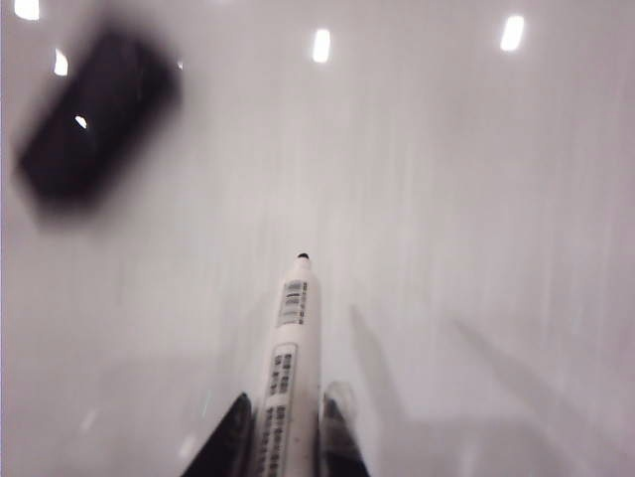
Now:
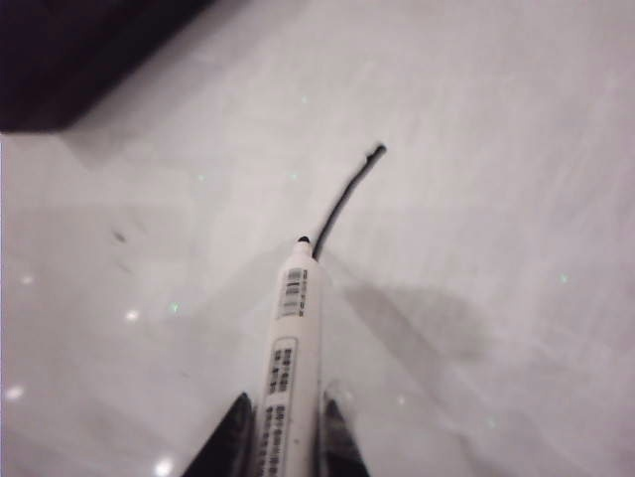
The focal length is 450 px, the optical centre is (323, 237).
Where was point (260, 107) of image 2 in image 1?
[195, 178]
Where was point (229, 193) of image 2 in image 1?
[185, 235]
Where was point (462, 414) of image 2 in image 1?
[352, 362]
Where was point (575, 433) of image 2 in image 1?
[425, 359]
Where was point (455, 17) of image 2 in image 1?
[287, 108]
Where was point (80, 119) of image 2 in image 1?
[95, 207]
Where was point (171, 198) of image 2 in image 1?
[151, 246]
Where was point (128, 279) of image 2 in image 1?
[130, 309]
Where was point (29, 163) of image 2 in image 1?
[66, 241]
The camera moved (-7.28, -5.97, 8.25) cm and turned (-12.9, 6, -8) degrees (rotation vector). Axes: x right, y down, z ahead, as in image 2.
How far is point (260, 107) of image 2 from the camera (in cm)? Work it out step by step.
Same point in image 1: (195, 178)
Lens distortion: small
With the camera's turn undone = (195, 178) rotated by (12.9, -6, 8) degrees = (150, 43)
Shift in x = 150 - 260 = -110 px
Pixels from centre = 150 - 323 = -173 px
Depth = (focal length · move right - pixels from centre · move ahead) / shift = (450 · (-7.28) - (-173) · 8.25) / (-110) = (-3276 - (-1427.25)) / (-110) = -1848.75 / (-110) = 16.8 cm
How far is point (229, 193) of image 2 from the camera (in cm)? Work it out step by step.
Same point in image 1: (185, 235)
Lens distortion: small
With the camera's turn undone = (185, 235) rotated by (12.9, -6, 8) degrees = (135, 106)
Shift in x = 135 - 229 = -94 px
Pixels from centre = 135 - 323 = -188 px
Depth = (focal length · move right - pixels from centre · move ahead) / shift = (450 · (-7.28) - (-188) · 8.25) / (-94) = (-3276 - (-1551)) / (-94) = -1725 / (-94) = 18.4 cm
